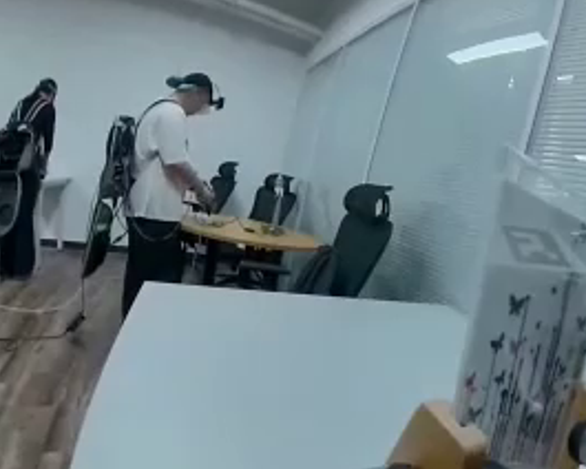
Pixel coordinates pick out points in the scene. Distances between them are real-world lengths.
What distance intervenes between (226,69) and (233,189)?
1449 millimetres

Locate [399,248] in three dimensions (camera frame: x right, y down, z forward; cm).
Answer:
(51.1, 6.3, 162.1)

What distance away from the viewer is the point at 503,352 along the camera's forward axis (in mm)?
90

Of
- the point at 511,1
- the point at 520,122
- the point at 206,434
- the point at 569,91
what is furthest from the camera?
the point at 511,1

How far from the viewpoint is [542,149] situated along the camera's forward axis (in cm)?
90.0

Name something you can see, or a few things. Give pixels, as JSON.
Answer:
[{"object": "pale card", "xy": [531, 339]}]

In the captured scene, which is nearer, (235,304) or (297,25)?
(235,304)

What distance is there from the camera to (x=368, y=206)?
147.1 cm

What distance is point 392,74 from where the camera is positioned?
204.0 cm

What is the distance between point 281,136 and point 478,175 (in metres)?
3.215

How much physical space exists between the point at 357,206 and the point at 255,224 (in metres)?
1.151

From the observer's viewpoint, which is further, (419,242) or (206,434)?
(419,242)

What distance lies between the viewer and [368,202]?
148.0 centimetres

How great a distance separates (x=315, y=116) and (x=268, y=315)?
2.809m

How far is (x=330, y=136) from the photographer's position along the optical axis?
2808 mm

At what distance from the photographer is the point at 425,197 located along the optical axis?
1.480m

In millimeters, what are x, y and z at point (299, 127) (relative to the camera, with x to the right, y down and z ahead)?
(31, -1133, 3732)

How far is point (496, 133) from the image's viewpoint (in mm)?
1122
